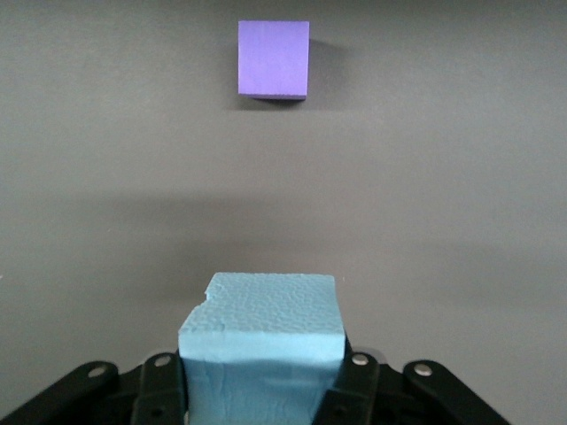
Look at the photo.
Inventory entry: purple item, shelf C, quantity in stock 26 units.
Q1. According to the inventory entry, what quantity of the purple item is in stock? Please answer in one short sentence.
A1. The quantity in stock is 26 units.

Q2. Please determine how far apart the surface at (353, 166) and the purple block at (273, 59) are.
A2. 0.140 m

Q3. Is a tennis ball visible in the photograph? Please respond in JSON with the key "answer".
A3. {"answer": "no"}

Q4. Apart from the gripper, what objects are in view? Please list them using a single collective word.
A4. Blocks

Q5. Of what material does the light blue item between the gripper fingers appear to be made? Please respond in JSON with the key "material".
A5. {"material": "foam"}

